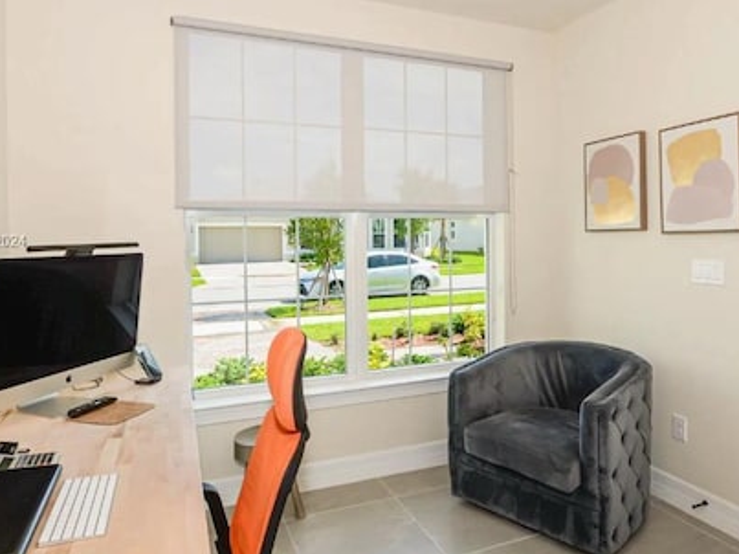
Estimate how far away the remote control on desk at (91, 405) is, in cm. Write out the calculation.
Edge pixels: (66, 416), (116, 396)
Real size ≈ 18.4 cm
Size in the image = √((116 - 66)² + (416 - 396)²) = 54 px
Focal length ≈ 550 px
Distance = focal length · real size / size in the image = 550 · 18.4 / 54 = 187.4 cm
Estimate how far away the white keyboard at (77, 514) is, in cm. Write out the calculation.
Edge pixels: (37, 545), (117, 475)
Real size ≈ 23.1 cm
Size in the image = √((117 - 37)² + (545 - 475)²) = 106 px
Distance = focal length · real size / size in the image = 550 · 23.1 / 106 = 119.9 cm
